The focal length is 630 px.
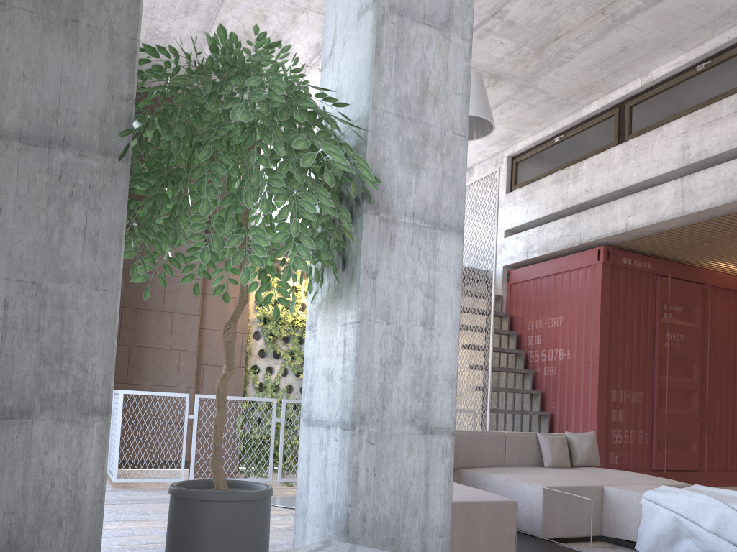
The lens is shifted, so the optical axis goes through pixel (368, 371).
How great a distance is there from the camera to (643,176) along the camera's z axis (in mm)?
7470

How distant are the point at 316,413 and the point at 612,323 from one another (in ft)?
22.2

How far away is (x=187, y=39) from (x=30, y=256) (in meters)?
6.80

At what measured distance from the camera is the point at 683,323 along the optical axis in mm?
8740

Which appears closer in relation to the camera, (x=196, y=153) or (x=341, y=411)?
(x=341, y=411)

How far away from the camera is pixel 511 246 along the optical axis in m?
9.60

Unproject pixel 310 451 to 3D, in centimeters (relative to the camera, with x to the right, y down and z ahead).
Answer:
(-22, 31, 239)

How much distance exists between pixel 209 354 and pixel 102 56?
7.33 meters

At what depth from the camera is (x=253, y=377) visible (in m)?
9.21

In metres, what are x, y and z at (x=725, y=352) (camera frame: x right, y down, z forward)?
(5.19, -0.27, 9.18)

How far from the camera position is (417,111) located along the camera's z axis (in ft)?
7.28

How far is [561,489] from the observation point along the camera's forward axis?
4.79 metres

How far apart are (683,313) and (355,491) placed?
26.7ft

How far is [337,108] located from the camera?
94.5 inches

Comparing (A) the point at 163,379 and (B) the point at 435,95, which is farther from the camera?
(A) the point at 163,379

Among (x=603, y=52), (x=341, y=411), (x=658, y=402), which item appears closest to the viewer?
(x=341, y=411)

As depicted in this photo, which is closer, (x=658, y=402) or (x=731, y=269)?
(x=658, y=402)

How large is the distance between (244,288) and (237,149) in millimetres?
548

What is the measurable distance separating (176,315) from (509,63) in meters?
5.29

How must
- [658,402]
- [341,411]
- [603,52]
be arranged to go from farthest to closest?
[658,402] → [603,52] → [341,411]

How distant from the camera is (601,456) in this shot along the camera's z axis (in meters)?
7.98

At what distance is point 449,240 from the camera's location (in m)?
2.26

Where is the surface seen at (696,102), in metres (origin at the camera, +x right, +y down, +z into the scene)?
(3.65, -3.00, 7.03)
